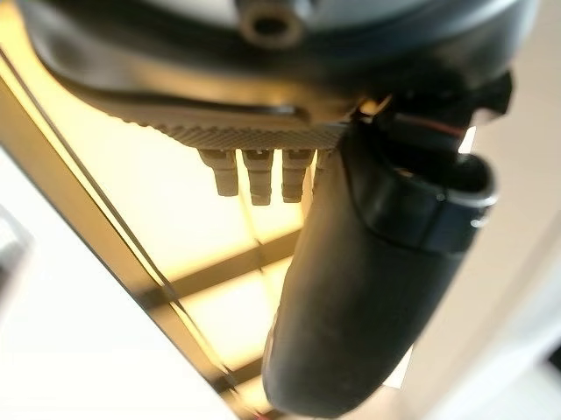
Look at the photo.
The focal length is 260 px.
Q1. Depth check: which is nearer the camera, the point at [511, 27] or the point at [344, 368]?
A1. Checking the point at [511, 27] against the point at [344, 368], the one with less depth is the point at [511, 27].

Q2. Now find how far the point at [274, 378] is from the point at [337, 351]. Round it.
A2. The point at [337, 351] and the point at [274, 378] sit about 3 centimetres from each other.

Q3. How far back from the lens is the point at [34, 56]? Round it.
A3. The depth of the point at [34, 56] is 5 centimetres.

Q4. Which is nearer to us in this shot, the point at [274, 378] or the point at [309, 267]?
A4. Of the two, the point at [274, 378] and the point at [309, 267], the one nearest the camera is the point at [309, 267].

